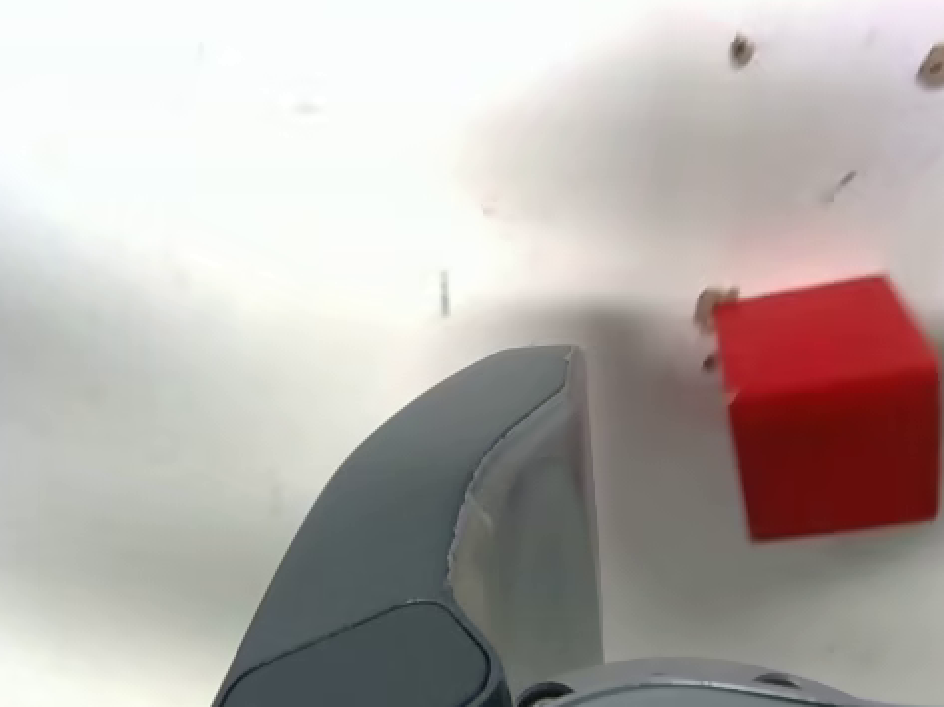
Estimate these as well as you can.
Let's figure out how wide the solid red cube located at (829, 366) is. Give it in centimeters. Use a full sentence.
To grasp the solid red cube located at (829, 366), the gripper must open about 3.9 centimeters.
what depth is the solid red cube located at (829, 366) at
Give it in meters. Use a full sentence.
The solid red cube located at (829, 366) lies at roughly 0.150 meters from the camera.
